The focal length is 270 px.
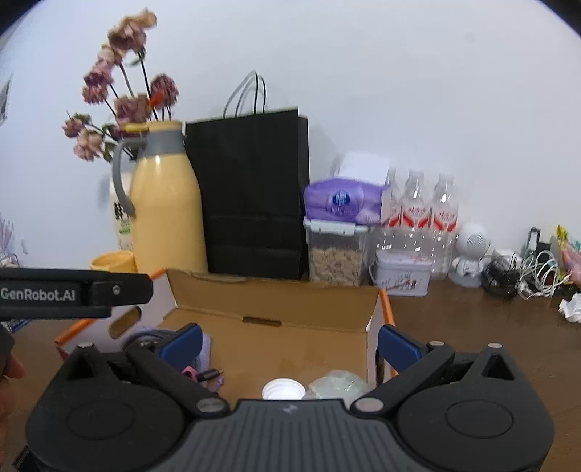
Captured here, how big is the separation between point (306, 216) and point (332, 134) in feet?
0.677

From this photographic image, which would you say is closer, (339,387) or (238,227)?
(339,387)

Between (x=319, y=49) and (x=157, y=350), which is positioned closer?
(x=157, y=350)

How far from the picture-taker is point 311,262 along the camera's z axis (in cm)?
49.9

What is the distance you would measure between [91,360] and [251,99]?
619mm

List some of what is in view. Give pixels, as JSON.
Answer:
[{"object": "white cap", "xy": [283, 390]}]

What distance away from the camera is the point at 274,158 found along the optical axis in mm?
461

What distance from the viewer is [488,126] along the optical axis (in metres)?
0.429

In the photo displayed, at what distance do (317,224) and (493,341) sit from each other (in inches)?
13.69

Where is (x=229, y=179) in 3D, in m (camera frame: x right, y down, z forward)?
(-0.121, -0.161, 0.503)

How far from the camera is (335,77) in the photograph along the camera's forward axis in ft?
1.575

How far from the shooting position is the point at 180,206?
410mm

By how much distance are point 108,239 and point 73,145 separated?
0.414 m

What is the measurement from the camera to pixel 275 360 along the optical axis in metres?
0.312

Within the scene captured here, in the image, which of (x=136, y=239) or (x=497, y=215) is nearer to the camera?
(x=136, y=239)

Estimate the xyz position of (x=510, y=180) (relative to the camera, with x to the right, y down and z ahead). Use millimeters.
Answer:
(509, -189, 454)

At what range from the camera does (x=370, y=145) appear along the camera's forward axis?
51.7 centimetres

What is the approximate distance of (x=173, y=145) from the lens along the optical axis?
1.295ft
